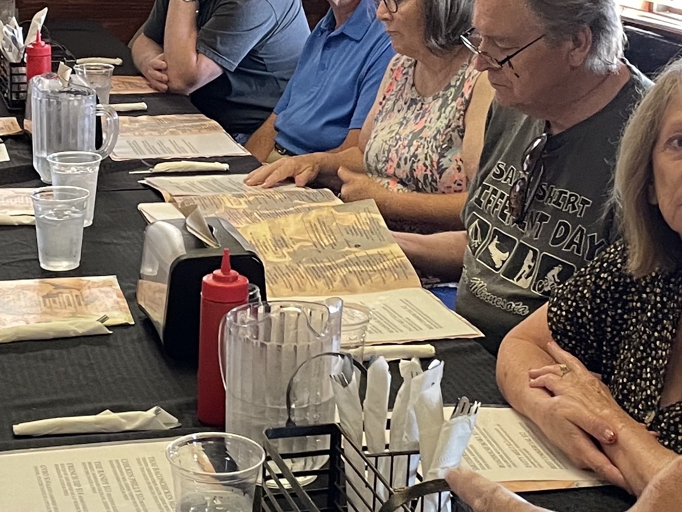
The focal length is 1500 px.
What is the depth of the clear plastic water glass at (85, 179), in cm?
265.0
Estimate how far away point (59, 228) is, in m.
2.328
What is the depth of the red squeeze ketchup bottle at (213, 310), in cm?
178.8
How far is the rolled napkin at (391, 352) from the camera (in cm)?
199.2
